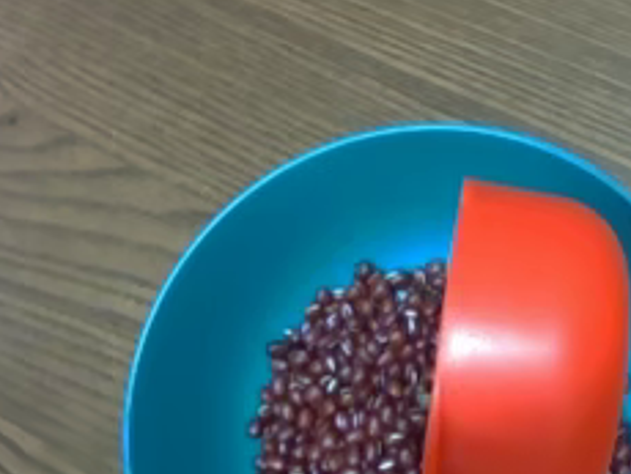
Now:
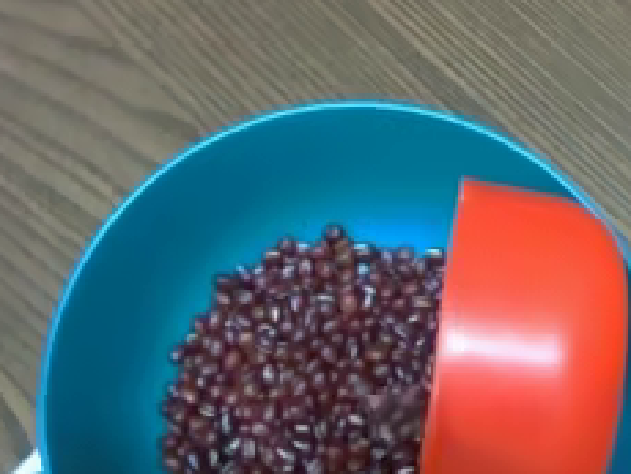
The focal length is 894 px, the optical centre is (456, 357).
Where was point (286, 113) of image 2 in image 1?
[273, 175]
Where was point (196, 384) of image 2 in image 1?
[279, 451]
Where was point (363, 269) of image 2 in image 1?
[401, 295]
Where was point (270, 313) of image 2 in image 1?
[326, 364]
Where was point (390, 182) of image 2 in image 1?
[397, 204]
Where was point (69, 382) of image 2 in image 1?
out of view
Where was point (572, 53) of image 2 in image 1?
[547, 18]
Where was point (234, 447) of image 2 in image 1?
out of view
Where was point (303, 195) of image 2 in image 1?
[321, 245]
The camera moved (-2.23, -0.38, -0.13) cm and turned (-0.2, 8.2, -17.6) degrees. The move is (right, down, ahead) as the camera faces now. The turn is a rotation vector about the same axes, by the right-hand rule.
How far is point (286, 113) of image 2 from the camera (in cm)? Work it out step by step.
Same point in image 1: (273, 175)
Lens distortion: small
Corrected for the turn = (273, 175) rotated by (0.2, -8.2, 17.6) degrees = (204, 97)
Shift in x = 204 - 286 = -82 px
Pixels from centre = 204 - 456 = -252 px
Depth = (focal length · move right - pixels from centre · move ahead) / shift = (894 · (-2.23) - (-252) · (-0.13)) / (-82) = (-1993.62 - 32.76) / (-82) = -2026.38 / (-82) = 24.7 cm
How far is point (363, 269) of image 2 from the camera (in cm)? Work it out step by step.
Same point in image 1: (401, 295)
Lens distortion: small
Corrected for the turn = (401, 295) rotated by (0.2, -8.2, 17.6) degrees = (295, 257)
Shift in x = 295 - 363 = -68 px
Pixels from centre = 295 - 456 = -161 px
Depth = (focal length · move right - pixels from centre · move ahead) / shift = (894 · (-2.23) - (-161) · (-0.13)) / (-68) = (-1993.62 - 20.93) / (-68) = -2014.55 / (-68) = 29.6 cm
